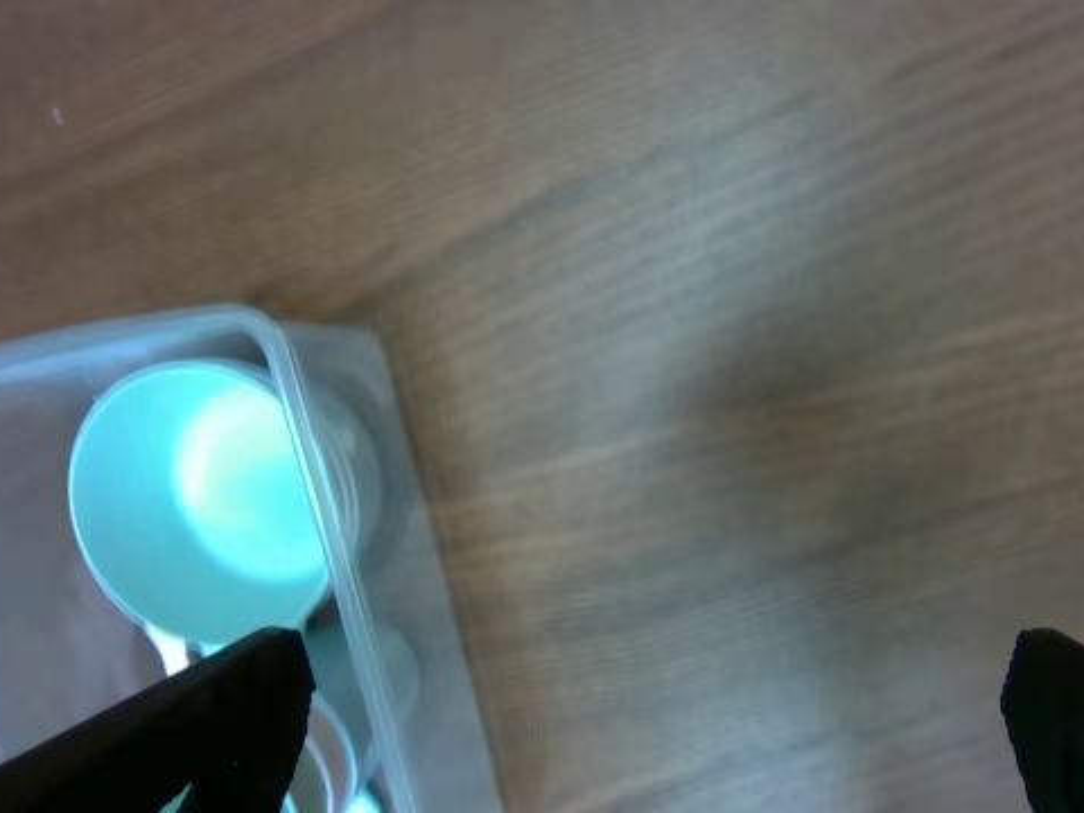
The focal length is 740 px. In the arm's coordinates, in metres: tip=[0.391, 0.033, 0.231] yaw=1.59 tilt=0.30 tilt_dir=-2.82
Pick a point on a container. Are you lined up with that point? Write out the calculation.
Container: at (28, 619)
Where the gripper would land: (698, 407)
Offset right in the picture ≈ -0.327 m
Offset up in the picture ≈ -0.108 m
Picture right, in the arm's axes = (cos(yaw), sin(yaw)) = (cos(1.59), sin(1.59)) = (-0.019, 1.000)
Picture up, in the arm's axes = (-sin(yaw), cos(yaw)) = (-1.000, -0.019)
Move = offset right × picture right + offset up × picture up = -0.327 × (-0.019, 1.000) + (-0.108) × (-1.000, -0.019) = (0.114, -0.325) m
Goal = tip + move = (0.391, 0.033) + (0.114, -0.325) = (0.505, -0.292) m
Distance to move = √(0.114² + (-0.325)²) = 0.344 m
Lined up (within 0.02 m)? 0.344 ≥ 0.02, so no
